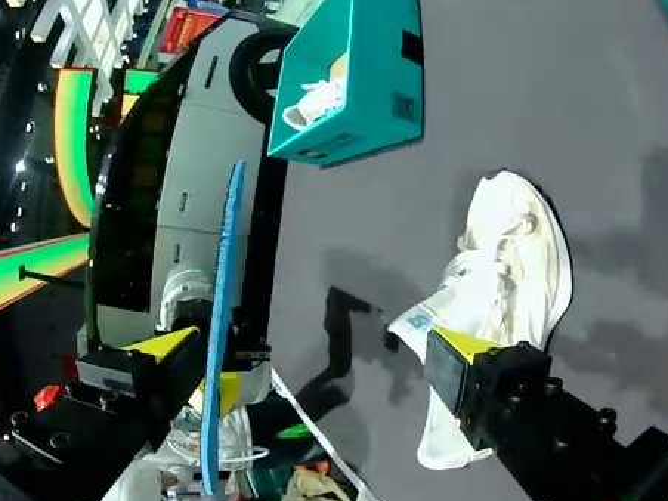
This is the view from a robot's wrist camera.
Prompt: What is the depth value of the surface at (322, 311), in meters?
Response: 0.69

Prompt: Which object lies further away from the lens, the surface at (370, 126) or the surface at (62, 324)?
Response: surface at (62, 324)

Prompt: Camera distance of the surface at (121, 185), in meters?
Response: 2.13

